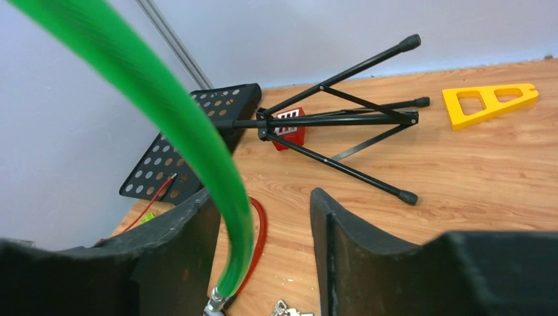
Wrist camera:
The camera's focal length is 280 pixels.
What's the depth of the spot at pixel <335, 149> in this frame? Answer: 0.570 metres.
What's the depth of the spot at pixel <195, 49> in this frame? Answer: 0.880 metres.
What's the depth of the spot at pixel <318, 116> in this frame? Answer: 0.530 metres.
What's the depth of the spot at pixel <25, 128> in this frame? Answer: 0.615 metres.
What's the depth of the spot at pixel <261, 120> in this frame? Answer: 0.581 metres.
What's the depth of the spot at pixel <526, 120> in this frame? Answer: 0.438 metres.
